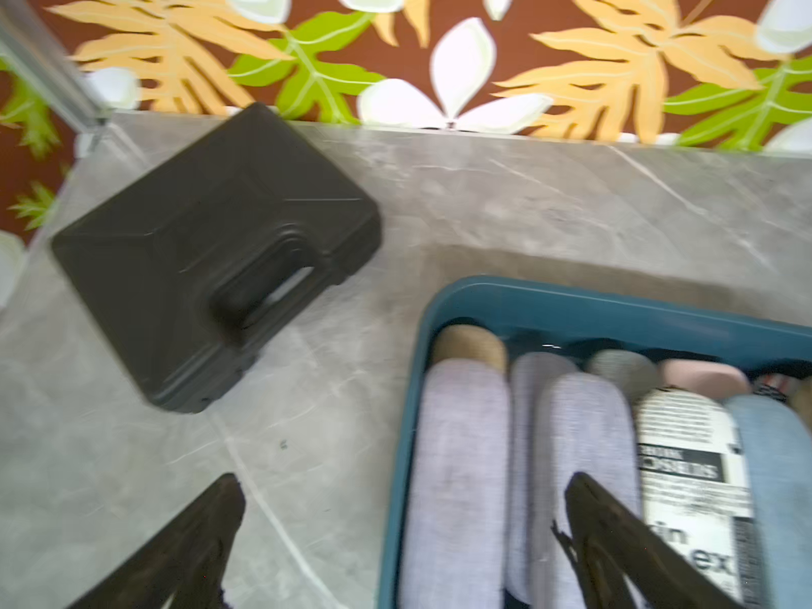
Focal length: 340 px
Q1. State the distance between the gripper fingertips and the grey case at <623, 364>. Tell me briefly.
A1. The fingertips are 25 centimetres from the grey case at <623, 364>.

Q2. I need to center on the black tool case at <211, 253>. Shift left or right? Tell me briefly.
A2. Left, I think.

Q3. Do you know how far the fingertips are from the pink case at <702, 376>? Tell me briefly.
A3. Something like 30 centimetres.

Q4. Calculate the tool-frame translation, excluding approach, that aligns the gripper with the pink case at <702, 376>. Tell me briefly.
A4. Go 24 centimetres to the right and 9 centimetres down.

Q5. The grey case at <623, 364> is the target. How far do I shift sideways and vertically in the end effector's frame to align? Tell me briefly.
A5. You'd move 18 centimetres to the right and 8 centimetres down.

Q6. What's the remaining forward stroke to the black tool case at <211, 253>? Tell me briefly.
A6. Something like 20 centimetres.

